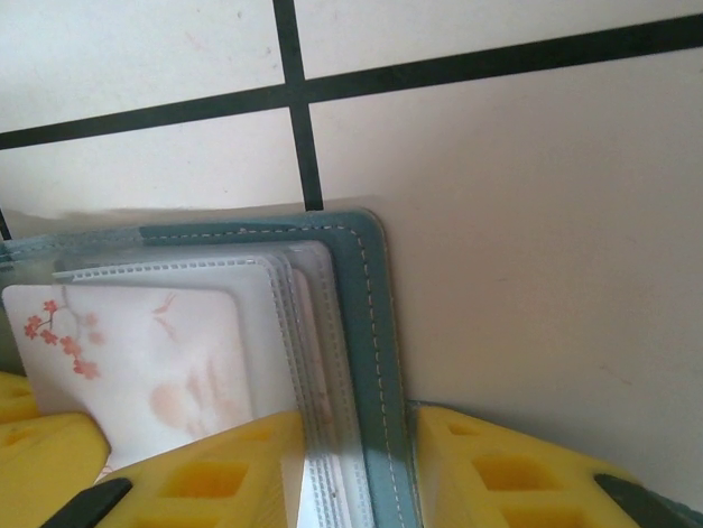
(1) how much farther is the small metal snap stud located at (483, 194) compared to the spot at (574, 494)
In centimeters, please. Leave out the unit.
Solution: not found
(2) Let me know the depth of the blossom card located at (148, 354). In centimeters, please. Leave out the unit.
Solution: 9.6
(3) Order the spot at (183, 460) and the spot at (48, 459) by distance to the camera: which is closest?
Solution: spot at (183, 460)
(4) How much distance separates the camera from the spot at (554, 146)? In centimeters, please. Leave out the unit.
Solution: 6.7
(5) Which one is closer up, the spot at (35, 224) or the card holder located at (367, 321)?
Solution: card holder located at (367, 321)
